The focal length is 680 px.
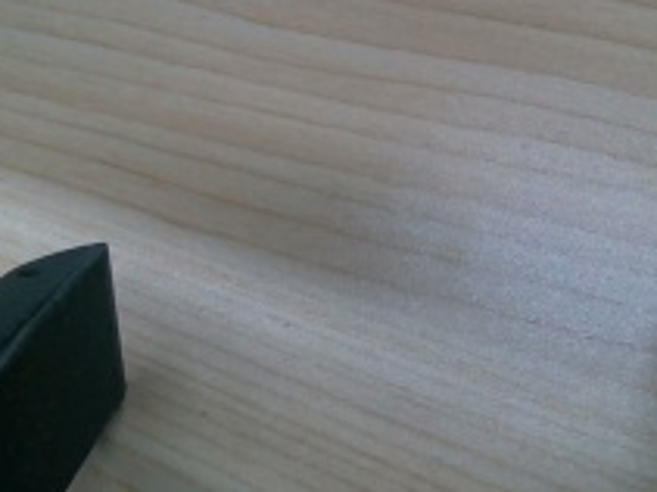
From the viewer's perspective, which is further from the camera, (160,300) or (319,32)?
(319,32)

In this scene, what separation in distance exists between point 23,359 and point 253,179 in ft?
0.163

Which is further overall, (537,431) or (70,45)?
(70,45)

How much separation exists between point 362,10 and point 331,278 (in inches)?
2.04

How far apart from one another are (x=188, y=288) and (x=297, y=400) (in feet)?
0.075

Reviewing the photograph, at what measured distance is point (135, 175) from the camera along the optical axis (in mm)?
107

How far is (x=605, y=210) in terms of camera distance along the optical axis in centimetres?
10.2

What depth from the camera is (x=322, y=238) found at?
101mm

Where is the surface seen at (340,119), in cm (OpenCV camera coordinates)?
(0.2, -2.1, 11.0)

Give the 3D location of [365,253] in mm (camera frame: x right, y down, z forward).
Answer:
(6, 1, 100)

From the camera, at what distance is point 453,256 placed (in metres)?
0.099

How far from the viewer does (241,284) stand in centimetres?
9.9

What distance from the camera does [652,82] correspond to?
0.111 metres

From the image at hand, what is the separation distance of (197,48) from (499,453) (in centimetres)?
8.2

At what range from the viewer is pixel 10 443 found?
6.3 centimetres

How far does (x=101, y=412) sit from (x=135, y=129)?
0.162ft

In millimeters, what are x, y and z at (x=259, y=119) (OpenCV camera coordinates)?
(-11, -21, 110)

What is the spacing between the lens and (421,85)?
0.113 m

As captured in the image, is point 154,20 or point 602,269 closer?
point 602,269

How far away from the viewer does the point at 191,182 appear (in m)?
0.106
